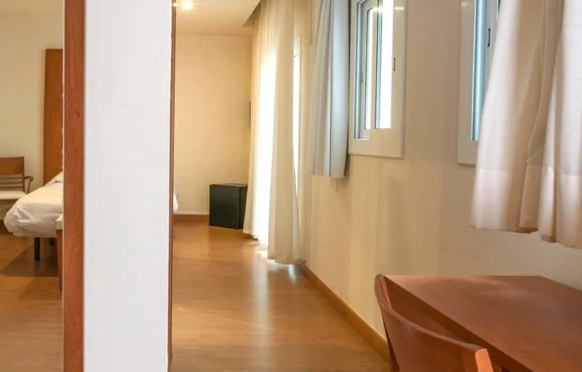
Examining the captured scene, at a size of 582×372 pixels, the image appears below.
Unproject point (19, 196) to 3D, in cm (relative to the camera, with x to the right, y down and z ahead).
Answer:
(-93, 4, 234)

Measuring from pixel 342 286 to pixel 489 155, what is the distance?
8.91 ft

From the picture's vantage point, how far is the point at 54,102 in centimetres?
228

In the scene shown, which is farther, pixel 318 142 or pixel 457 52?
pixel 318 142

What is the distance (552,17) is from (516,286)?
0.70m

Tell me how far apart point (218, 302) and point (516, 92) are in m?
3.12

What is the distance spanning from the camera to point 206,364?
3351mm

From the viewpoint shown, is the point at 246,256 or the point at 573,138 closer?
the point at 573,138

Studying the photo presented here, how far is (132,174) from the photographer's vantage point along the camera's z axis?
91.7 inches

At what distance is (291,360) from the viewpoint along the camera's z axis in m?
3.48

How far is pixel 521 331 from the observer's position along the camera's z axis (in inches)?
59.1

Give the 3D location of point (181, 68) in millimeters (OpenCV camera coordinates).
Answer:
(-1409, -1512, 8973)

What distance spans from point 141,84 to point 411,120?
57.7 inches

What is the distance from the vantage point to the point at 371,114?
4.17 m

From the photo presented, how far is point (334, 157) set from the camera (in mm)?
4484

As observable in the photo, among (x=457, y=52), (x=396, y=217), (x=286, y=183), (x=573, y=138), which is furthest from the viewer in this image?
(x=286, y=183)

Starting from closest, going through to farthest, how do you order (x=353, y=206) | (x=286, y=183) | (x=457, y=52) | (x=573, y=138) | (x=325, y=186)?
(x=573, y=138) < (x=457, y=52) < (x=353, y=206) < (x=325, y=186) < (x=286, y=183)

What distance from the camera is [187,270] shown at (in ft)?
18.8

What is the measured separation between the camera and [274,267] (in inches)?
238

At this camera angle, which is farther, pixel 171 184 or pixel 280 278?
pixel 280 278

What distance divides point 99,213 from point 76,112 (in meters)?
0.34

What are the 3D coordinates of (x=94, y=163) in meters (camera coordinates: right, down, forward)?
(-0.66, -0.08, 2.31)

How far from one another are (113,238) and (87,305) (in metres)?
0.24
